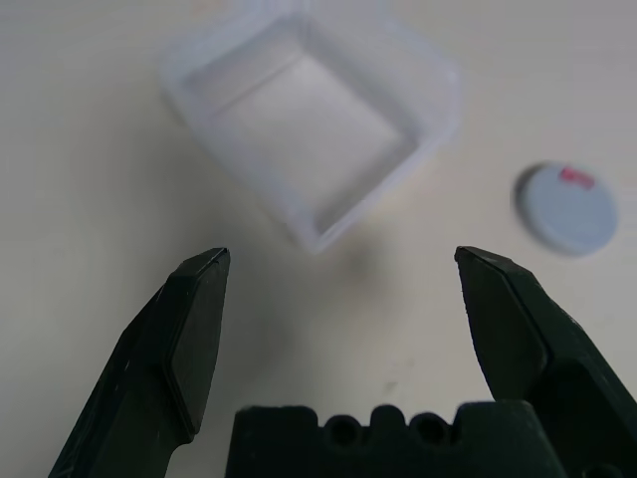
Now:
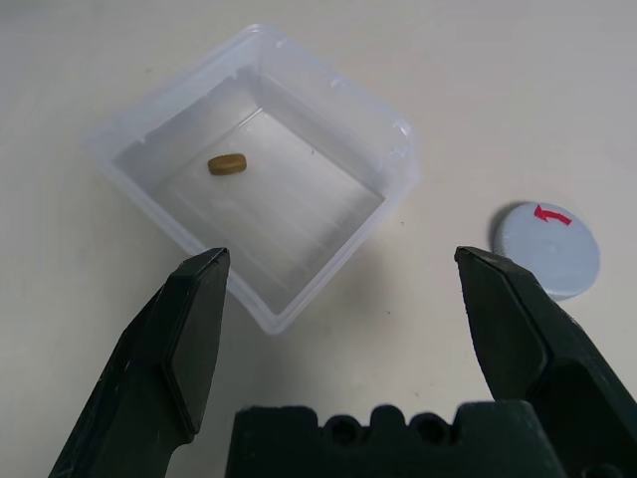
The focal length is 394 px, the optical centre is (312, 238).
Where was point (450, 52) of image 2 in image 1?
[495, 13]
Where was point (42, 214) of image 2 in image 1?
[99, 136]
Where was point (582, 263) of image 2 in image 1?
[600, 224]
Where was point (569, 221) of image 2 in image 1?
[592, 183]
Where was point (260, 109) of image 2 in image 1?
[304, 55]
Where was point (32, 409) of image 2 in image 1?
[90, 302]
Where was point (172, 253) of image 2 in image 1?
[216, 180]
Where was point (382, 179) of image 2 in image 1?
[416, 130]
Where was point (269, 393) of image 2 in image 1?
[296, 310]
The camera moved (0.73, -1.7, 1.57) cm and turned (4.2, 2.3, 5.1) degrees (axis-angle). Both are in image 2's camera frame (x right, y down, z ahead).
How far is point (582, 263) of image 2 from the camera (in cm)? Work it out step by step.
In image 1: (600, 224)
Lens distortion: small
Corrected for the turn = (600, 224) rotated by (-4.2, -2.3, -5.1) degrees = (575, 229)
Shift in y = 229 - 263 = -34 px
Pixels from centre = 229 - 238 = -9 px
Depth = (focal length × move down - pixels from centre × move ahead) / shift = (394 × (-1.7) - (-9) × 1.57) / (-34) = (-669.8 - (-14.13)) / (-34) = -655.67 / (-34) = 19.3 cm
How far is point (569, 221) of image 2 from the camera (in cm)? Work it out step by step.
In image 1: (592, 183)
Lens distortion: small
Corrected for the turn = (592, 183) rotated by (-4.2, -2.3, -5.1) degrees = (562, 190)
Shift in y = 190 - 221 = -31 px
Pixels from centre = 190 - 238 = -48 px
Depth = (focal length × move down - pixels from centre × move ahead) / shift = (394 × (-1.7) - (-48) × 1.57) / (-31) = (-669.8 - (-75.36)) / (-31) = -594.44 / (-31) = 19.2 cm
